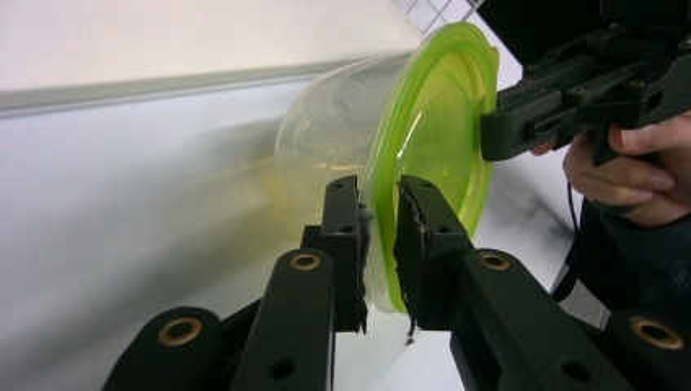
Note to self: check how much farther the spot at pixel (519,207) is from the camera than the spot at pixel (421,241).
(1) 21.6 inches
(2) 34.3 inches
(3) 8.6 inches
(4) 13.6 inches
(3) 8.6 inches
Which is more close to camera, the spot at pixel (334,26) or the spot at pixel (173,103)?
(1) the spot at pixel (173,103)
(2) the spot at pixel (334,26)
(1) the spot at pixel (173,103)
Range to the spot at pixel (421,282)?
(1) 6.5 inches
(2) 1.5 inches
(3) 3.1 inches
(3) 3.1 inches
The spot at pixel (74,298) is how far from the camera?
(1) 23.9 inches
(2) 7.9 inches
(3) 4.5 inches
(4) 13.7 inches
(3) 4.5 inches
